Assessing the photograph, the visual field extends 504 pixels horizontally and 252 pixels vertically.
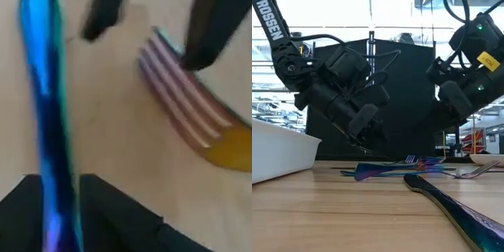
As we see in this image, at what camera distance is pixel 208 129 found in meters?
0.14

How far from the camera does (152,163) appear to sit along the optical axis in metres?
0.14

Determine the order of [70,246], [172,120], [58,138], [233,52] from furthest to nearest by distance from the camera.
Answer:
[233,52] > [172,120] > [58,138] > [70,246]

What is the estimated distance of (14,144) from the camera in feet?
0.42

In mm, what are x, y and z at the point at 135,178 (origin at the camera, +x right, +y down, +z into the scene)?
(3, 18, 136)

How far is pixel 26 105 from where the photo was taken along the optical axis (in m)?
0.14

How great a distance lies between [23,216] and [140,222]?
0.02 metres

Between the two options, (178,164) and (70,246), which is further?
(178,164)

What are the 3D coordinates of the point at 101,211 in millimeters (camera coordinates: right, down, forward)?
(-6, 19, 83)

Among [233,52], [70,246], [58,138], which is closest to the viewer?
[70,246]

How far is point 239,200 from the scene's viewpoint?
0.14 meters

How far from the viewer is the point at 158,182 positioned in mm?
138

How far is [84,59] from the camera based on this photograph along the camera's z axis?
0.16 metres

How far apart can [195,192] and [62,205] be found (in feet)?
0.16

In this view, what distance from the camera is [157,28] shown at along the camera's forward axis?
0.502ft

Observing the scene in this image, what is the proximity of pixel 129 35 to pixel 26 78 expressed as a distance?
0.06 metres

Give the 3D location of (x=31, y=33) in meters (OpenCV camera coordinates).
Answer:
(-0.039, -0.039, 0.154)

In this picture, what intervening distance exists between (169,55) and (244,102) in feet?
0.14

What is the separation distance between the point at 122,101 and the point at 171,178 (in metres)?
0.04

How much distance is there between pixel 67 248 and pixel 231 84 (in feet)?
0.34

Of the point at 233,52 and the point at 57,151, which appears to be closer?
the point at 57,151

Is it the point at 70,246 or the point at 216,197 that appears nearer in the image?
the point at 70,246

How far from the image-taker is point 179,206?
0.14 meters
